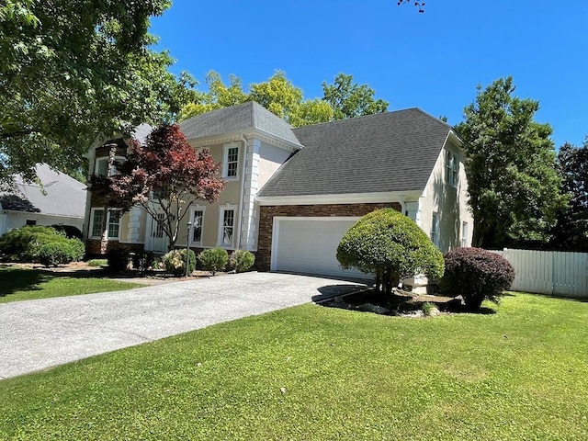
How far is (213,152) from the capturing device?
17.9m

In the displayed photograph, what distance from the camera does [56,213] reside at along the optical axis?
26.7 metres

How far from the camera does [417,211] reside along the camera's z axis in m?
12.2

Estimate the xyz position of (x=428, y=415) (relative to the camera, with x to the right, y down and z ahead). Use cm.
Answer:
(130, 188, 366)

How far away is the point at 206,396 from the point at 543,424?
3268 millimetres

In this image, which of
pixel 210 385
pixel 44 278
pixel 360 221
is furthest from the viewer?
pixel 44 278

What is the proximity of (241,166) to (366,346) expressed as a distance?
40.4ft

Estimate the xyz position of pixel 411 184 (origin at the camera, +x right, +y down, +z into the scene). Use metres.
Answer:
(3.87, -1.20, 12.55)

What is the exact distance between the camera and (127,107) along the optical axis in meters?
11.0

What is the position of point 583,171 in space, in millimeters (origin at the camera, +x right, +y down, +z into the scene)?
(16344, -2771, 21422)

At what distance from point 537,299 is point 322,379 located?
1075 centimetres

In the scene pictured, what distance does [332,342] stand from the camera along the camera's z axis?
5.94 m

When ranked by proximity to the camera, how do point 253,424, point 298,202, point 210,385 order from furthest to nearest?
point 298,202, point 210,385, point 253,424

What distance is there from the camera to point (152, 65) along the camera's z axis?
1294 centimetres

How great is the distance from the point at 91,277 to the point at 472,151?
592 inches

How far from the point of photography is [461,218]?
16.6 meters

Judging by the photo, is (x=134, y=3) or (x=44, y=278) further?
(x=44, y=278)

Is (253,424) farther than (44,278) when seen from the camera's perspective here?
No

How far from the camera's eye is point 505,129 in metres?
14.5

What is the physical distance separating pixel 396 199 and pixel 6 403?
11.3 metres

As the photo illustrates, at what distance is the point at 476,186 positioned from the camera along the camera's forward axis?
1523 cm

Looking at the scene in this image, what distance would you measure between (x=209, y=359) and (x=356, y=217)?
9.64 metres

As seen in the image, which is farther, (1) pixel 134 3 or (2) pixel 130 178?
(2) pixel 130 178
